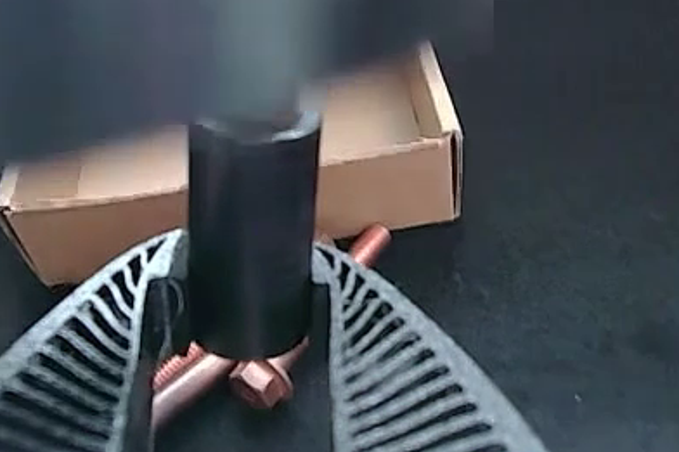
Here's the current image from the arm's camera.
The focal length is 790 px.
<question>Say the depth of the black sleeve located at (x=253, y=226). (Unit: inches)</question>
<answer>~4.5 in</answer>
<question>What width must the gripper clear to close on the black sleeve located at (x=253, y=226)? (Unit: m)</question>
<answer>~0.019 m</answer>
